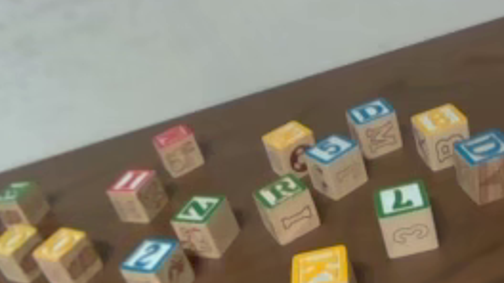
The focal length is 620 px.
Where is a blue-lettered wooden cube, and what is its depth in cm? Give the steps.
Pixel: (487, 152)
Edge pixels: (477, 134), (499, 198)
Span in pixels = √((499 − 477)² + (198 − 134)²) = 68 px
Real span ≈ 4.1 cm
Distance = focal length × real span / span in pixels = 620 × 4.1 / 68 = 37.4 cm
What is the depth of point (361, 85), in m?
0.57
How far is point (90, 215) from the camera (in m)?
0.52
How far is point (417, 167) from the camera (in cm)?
43.7
